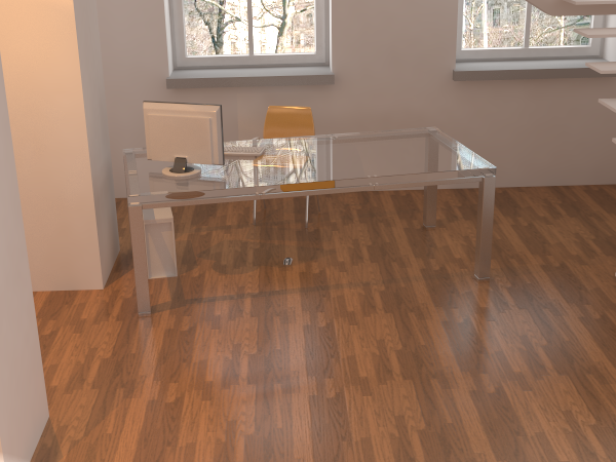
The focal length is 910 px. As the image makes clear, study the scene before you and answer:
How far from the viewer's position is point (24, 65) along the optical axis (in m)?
5.31

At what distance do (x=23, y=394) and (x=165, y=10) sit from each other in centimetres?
406

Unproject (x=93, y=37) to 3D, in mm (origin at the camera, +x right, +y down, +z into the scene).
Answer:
(-1359, -1228, 5767)

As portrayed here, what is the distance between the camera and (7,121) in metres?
3.85

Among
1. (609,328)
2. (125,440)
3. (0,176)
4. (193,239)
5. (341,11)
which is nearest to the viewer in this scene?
(0,176)

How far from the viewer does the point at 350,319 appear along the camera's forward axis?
17.5ft

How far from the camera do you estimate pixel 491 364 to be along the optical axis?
15.8 feet

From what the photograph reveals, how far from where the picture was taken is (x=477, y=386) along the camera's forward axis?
15.1 feet

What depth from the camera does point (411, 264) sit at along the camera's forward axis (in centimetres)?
613

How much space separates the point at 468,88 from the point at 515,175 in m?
0.85

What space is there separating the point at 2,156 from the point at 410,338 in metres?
2.46

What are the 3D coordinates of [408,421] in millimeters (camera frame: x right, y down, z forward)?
(472, 899, 4296)

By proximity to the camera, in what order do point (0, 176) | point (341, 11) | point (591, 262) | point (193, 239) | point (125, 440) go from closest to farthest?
1. point (0, 176)
2. point (125, 440)
3. point (591, 262)
4. point (193, 239)
5. point (341, 11)

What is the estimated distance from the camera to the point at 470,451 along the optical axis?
4059 mm

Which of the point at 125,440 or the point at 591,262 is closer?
the point at 125,440

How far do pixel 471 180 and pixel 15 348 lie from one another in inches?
117

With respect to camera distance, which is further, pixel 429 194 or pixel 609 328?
pixel 429 194

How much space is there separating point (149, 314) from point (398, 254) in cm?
184

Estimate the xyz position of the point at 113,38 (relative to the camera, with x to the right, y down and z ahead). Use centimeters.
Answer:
(-153, -152, 716)

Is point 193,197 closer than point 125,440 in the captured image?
No

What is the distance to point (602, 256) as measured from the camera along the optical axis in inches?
245

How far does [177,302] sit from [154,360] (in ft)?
2.49

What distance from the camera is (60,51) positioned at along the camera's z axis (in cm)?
529
